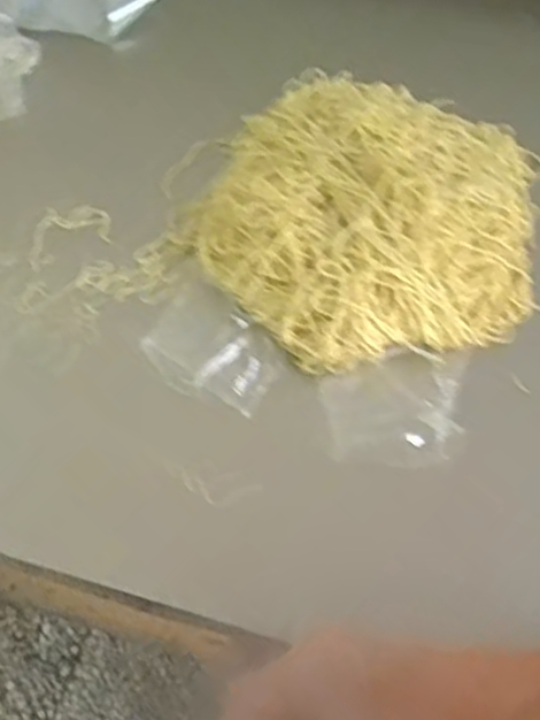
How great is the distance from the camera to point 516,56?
1.075m

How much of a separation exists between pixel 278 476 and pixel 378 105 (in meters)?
0.403

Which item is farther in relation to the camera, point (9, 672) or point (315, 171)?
point (9, 672)

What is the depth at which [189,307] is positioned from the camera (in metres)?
0.795

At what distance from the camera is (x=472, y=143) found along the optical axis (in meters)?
0.837

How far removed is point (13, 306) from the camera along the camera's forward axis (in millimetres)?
792

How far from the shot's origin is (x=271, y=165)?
81.3cm

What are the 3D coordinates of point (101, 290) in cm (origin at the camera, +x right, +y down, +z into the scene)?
(-17.1, -7.1, 80.7)

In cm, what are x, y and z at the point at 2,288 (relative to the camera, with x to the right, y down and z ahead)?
(-27.0, -7.3, 80.1)

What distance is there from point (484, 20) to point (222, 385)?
24.49 inches

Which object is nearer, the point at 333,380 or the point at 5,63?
the point at 333,380

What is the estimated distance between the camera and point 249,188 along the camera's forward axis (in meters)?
0.777

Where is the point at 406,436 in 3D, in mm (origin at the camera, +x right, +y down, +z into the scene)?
(121, 67, 712)

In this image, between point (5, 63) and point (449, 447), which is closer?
point (449, 447)

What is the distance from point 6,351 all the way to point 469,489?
45.0 centimetres

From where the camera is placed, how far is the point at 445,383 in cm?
72.2

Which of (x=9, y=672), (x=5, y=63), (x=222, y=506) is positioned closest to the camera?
(x=222, y=506)

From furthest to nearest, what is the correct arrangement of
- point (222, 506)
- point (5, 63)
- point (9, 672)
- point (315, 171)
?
point (9, 672) > point (5, 63) > point (315, 171) > point (222, 506)

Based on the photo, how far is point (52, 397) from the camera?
2.453 ft

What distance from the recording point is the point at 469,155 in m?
0.819

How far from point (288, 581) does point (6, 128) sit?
58.8cm

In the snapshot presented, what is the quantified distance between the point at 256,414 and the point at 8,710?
90.5cm

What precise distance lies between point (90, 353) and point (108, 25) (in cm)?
44.4
